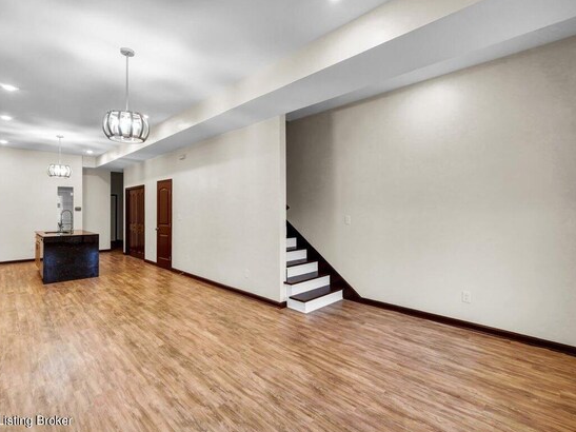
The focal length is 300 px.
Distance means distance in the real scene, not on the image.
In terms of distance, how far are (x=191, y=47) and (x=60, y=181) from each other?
7.79 meters

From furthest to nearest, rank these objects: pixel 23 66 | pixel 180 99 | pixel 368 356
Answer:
pixel 180 99 > pixel 23 66 > pixel 368 356

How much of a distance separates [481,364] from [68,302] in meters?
5.43

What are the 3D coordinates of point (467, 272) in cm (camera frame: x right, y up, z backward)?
(212, -67, -357)

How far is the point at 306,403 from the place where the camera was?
225 cm

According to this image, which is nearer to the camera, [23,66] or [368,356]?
[368,356]

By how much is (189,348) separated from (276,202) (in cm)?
223

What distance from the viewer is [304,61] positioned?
3186 millimetres

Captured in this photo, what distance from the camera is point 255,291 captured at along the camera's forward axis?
15.9ft

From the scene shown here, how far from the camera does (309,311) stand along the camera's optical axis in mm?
4234

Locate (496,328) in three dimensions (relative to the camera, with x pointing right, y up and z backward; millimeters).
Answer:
(2323, -1248, -3352)

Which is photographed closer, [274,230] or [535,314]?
[535,314]

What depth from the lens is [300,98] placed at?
150 inches

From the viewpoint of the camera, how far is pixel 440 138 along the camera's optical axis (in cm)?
378

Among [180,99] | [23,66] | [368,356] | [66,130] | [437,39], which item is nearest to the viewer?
[437,39]

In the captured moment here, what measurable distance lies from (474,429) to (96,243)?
22.8 ft

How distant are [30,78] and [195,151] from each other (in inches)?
108

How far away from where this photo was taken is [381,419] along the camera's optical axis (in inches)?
80.8

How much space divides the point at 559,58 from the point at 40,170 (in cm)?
1095

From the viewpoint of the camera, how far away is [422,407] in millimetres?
2180

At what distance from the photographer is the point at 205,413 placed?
2139 millimetres

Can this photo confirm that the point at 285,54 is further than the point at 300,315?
No

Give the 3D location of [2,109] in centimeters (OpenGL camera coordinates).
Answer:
(-472, 177, -508)
